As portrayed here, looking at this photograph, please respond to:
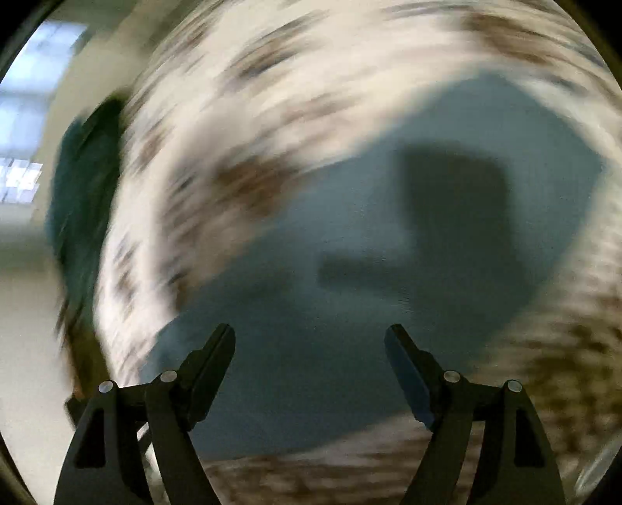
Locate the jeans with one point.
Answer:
[389,241]

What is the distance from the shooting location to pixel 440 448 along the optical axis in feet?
0.127

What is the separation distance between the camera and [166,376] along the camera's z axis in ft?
0.209

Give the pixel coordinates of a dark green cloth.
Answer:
(84, 187)

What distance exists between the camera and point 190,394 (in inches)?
2.38
